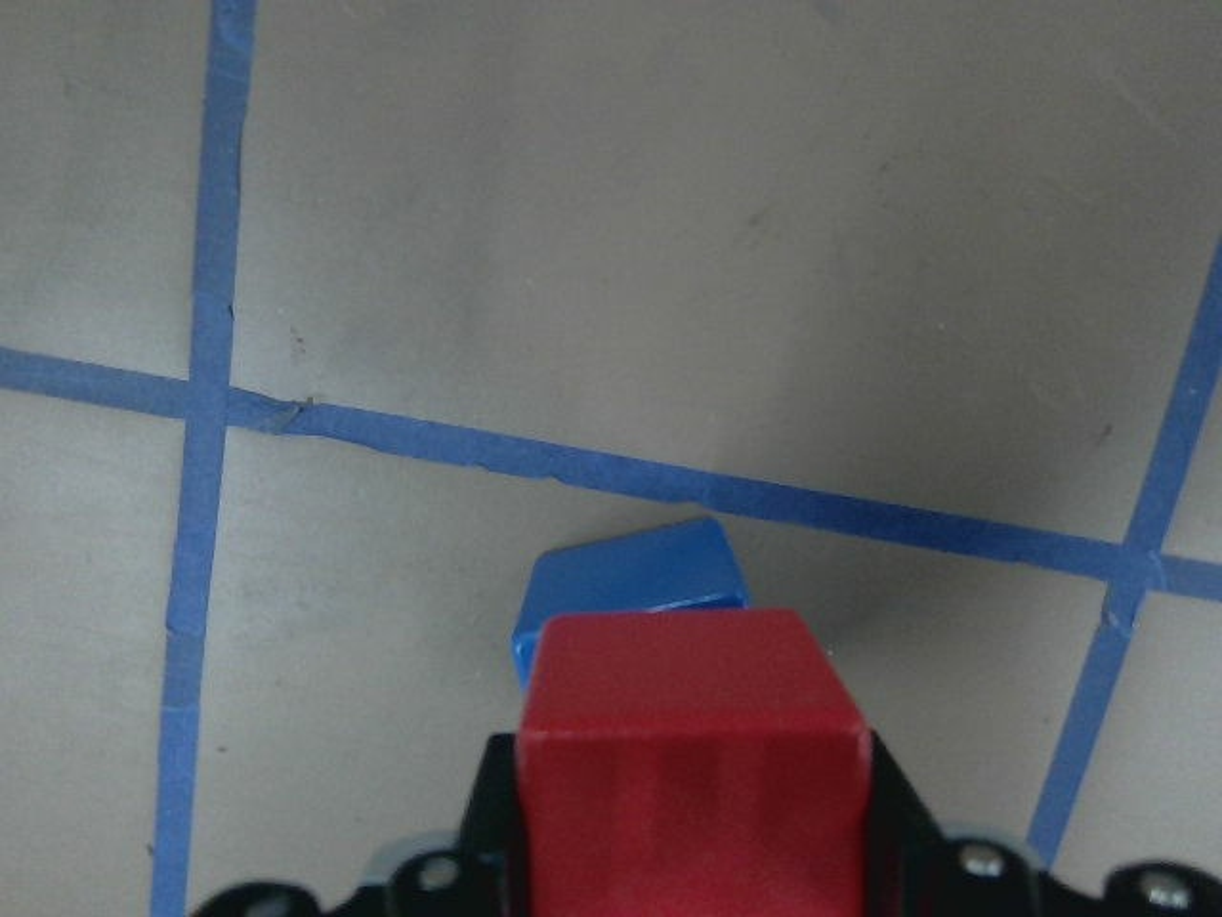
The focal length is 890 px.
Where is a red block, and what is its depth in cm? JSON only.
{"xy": [694, 744], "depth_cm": 13.3}
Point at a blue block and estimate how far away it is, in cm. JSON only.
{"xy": [680, 564], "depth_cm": 19.6}
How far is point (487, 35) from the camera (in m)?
0.20
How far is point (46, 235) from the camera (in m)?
0.21
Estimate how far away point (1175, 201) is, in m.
0.20
